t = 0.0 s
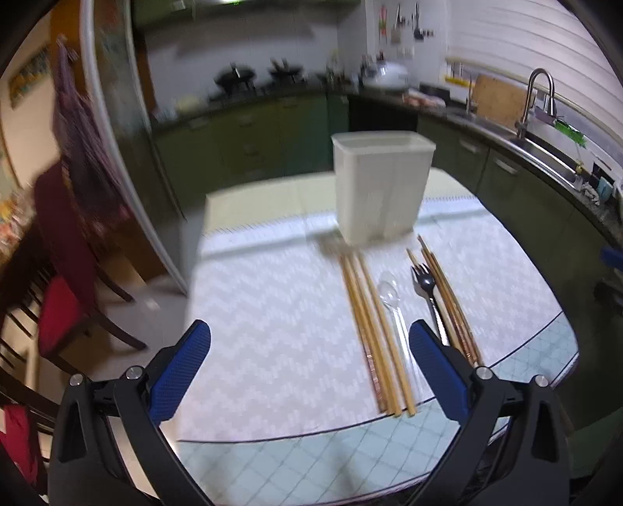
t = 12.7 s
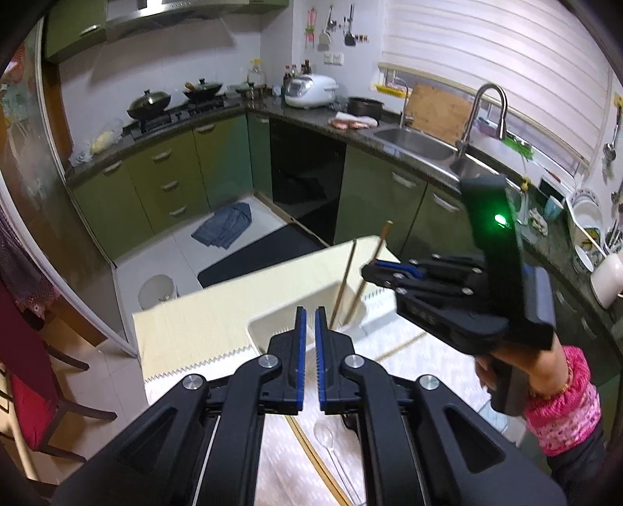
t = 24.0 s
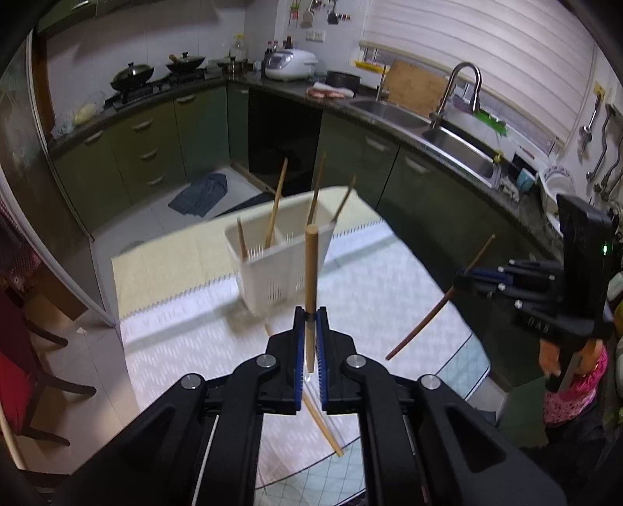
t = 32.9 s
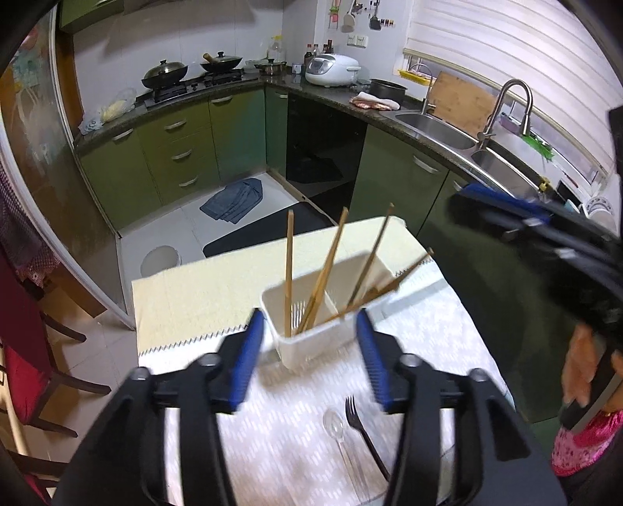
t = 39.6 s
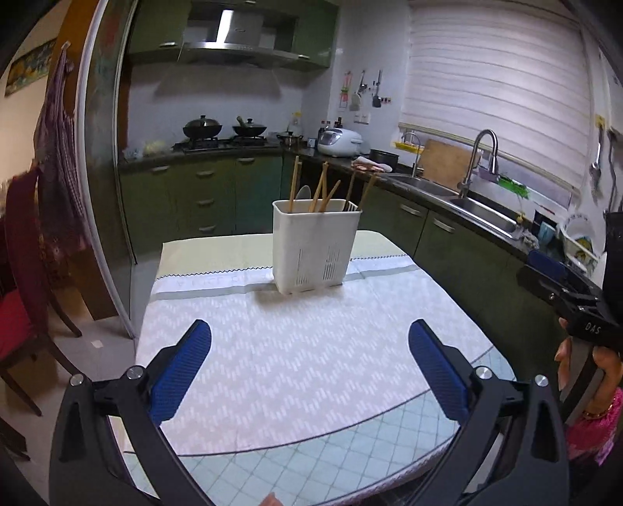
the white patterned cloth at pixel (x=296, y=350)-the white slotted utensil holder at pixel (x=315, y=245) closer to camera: The white patterned cloth.
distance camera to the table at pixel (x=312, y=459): 7.5 in.
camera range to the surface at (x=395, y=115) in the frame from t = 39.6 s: 58.4 in.
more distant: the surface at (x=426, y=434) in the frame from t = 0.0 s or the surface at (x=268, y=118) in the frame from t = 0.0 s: The surface at (x=268, y=118) in the frame from t = 0.0 s.
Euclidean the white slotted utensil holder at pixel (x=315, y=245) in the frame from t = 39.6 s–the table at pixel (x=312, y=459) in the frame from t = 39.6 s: 12.3 in.
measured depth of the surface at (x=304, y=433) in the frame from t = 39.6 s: 8.6 in.
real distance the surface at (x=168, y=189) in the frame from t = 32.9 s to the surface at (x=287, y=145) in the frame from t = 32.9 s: 33.9 in.
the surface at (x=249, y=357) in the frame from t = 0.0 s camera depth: 10.2 in.
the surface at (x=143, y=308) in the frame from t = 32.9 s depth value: 14.3 in.
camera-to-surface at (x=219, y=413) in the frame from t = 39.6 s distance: 8.8 in.
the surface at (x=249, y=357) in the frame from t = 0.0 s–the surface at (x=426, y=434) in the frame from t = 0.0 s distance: 8.7 in.
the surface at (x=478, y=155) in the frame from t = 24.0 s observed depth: 34.5 in.
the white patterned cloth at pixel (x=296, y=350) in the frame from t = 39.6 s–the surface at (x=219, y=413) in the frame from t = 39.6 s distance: 5.6 in.
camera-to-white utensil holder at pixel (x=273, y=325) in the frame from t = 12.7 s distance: 11.4 in.
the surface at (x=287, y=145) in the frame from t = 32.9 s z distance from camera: 56.7 in.
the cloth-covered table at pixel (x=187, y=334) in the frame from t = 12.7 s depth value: 15.8 in.
